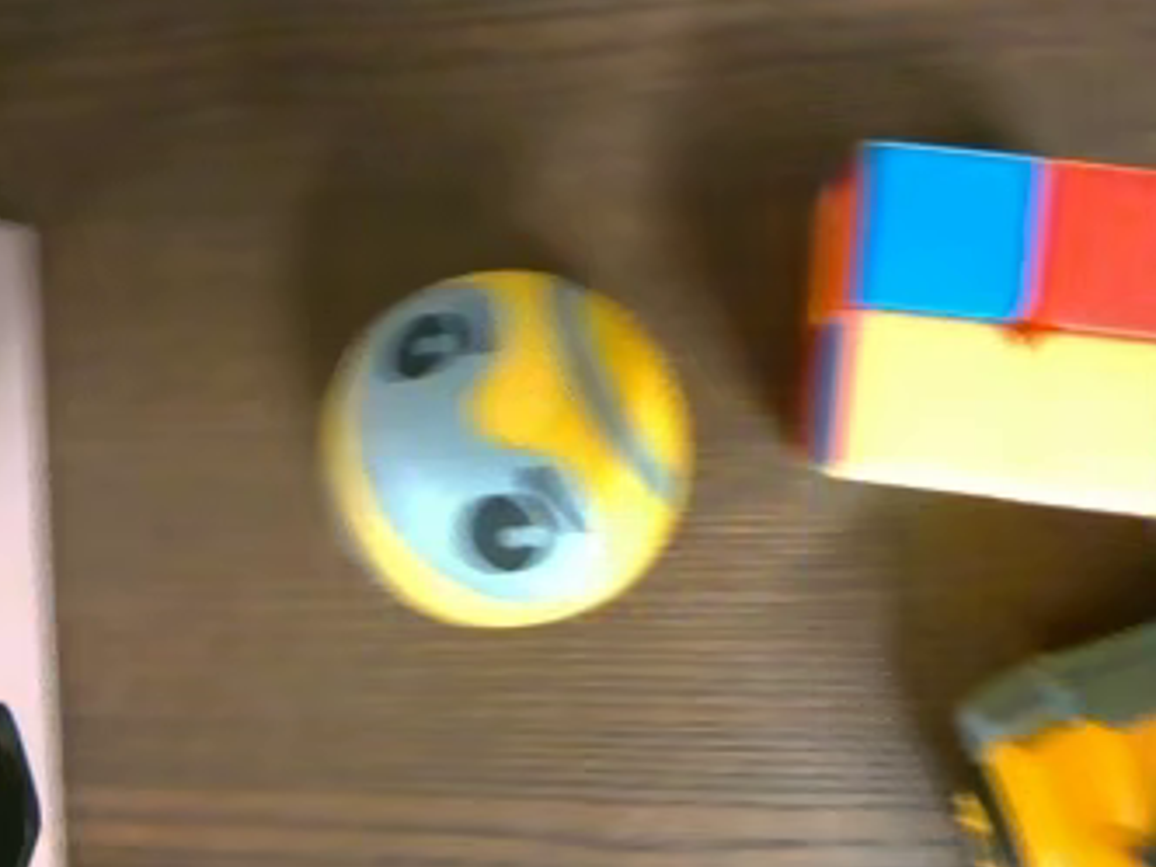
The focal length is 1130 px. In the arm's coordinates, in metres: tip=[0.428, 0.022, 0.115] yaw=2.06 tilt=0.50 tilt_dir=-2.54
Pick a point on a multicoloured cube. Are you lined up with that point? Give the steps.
Multicoloured cube: pixel (1008, 266)
Where the gripper would land: (607, 617)
Error right in the image: about 0.059 m
Error up in the image: about 0.053 m
Image right, in the arm's axes = (cos(yaw), sin(yaw)) = (cos(2.06), sin(2.06)) = (-0.470, 0.883)
Image up, in the arm's axes = (-sin(yaw), cos(yaw)) = (-0.883, -0.470)
Move = error right * image right + error up * image up = 0.059 * (-0.470, 0.883) + 0.053 * (-0.883, -0.470) = (-0.075, 0.027) m
Goal = tip + move = (0.428, 0.022) + (-0.075, 0.027) = (0.353, 0.049) m
Distance to move = sqrt((-0.075)^2 + 0.027^2) = 0.080 m
Lined up (within 0.02 m)? 0.080 >= 0.02, so no
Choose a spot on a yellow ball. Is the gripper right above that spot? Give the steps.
Yellow ball: pixel (503, 412)
Where the gripper would land: (607, 617)
Error right in the image: about -0.015 m
Error up in the image: about 0.032 m
Image right, in the arm's axes = (cos(yaw), sin(yaw)) = (cos(2.06), sin(2.06)) = (-0.470, 0.883)
Image up, in the arm's axes = (-sin(yaw), cos(yaw)) = (-0.883, -0.470)
Move = error right * image right + error up * image up = -0.015 * (-0.470, 0.883) + 0.032 * (-0.883, -0.470) = (-0.021, -0.028) m
Goal = tip + move = (0.428, 0.022) + (-0.021, -0.028) = (0.407, -0.006) m
Distance to move = sqrt((-0.021)^2 + (-0.028)^2) = 0.035 m
Lined up (within 0.02 m)? 0.035 >= 0.02, so no
